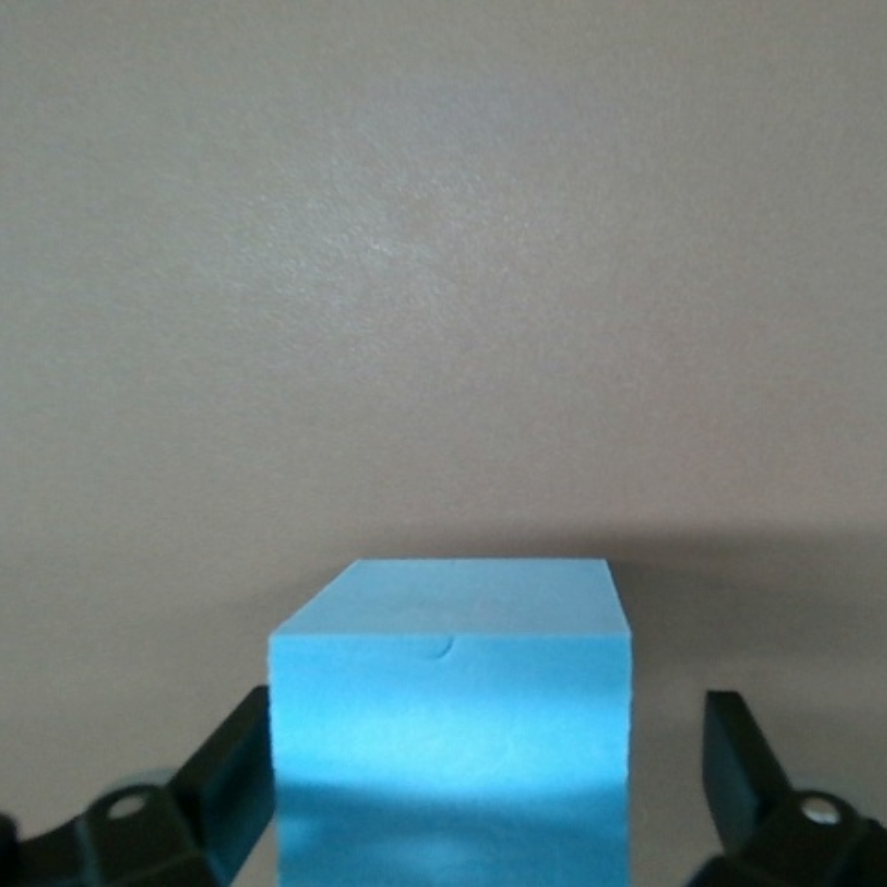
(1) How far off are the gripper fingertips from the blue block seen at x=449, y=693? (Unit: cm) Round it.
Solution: About 5 centimeters.
